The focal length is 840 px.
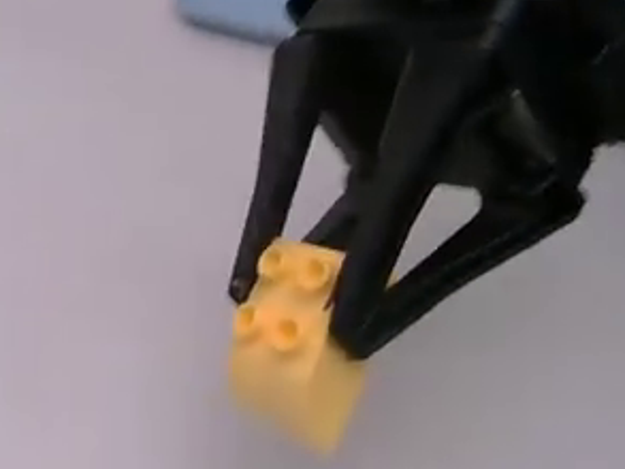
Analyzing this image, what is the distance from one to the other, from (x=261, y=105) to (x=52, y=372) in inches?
8.40

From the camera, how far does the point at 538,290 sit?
420mm

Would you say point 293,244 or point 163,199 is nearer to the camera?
point 293,244

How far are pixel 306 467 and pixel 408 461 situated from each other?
0.04 meters

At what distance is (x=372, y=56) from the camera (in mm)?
231

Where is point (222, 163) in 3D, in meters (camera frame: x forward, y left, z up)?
(0.467, 0.051, 0.040)

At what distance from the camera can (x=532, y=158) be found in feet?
0.71

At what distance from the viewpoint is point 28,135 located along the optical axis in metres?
0.47

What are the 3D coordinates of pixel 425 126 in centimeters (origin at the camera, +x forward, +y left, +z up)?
(19.6, -2.6, 2.5)

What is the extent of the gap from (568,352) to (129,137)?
262 mm

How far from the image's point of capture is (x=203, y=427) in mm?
356

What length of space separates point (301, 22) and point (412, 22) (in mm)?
45

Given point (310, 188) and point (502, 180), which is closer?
point (502, 180)

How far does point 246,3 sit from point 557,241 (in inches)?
10.59

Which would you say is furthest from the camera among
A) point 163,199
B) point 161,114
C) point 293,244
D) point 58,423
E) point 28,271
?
point 161,114

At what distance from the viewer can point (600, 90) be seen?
215 mm

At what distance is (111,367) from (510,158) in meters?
0.23

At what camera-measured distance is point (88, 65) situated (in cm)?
52.3

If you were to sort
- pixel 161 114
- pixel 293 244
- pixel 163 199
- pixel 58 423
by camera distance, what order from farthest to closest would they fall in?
pixel 161 114 > pixel 163 199 > pixel 58 423 > pixel 293 244

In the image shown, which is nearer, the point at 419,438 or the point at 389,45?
the point at 389,45

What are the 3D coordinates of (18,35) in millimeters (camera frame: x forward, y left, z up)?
(542, 198, 135)

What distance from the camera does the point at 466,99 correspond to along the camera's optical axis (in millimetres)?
194

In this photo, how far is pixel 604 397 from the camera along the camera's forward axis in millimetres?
381
